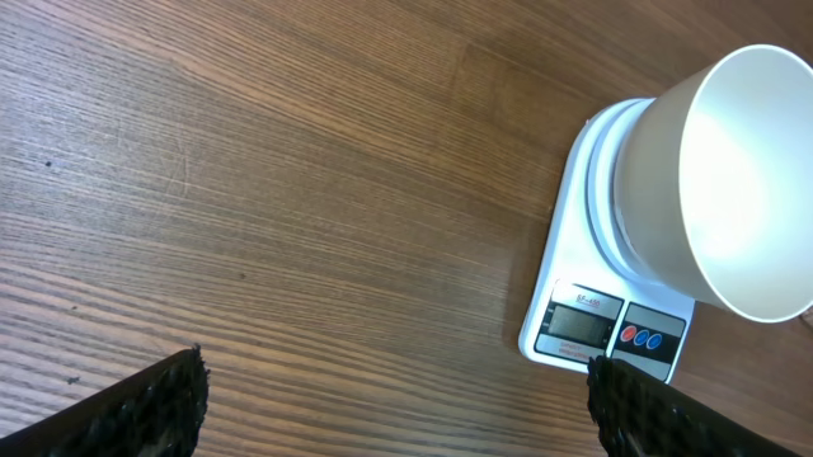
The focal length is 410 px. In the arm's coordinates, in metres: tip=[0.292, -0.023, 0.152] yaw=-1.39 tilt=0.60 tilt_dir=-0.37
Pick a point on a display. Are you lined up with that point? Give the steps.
Display: pixel (574, 325)
Spot straight below the gripper: (313, 294)
Error right in the picture ≈ 0.184 m
Error up in the picture ≈ -0.026 m
Picture right, in the arm's axes = (cos(yaw), sin(yaw)) = (cos(-1.39), sin(-1.39)) = (0.180, -0.984)
Picture up, in the arm's axes = (-sin(yaw), cos(yaw)) = (0.984, 0.180)
Move = error right × picture right + error up × picture up = 0.184 × (0.180, -0.984) + (-0.026) × (0.984, 0.180) = (0.008, -0.186) m
Goal = tip + move = (0.292, -0.023) + (0.008, -0.186) = (0.300, -0.209) m
Length of the move = √(0.008² + (-0.186)²) = 0.186 m
Lined up (within 0.02 m)? 0.186 ≥ 0.02, so no
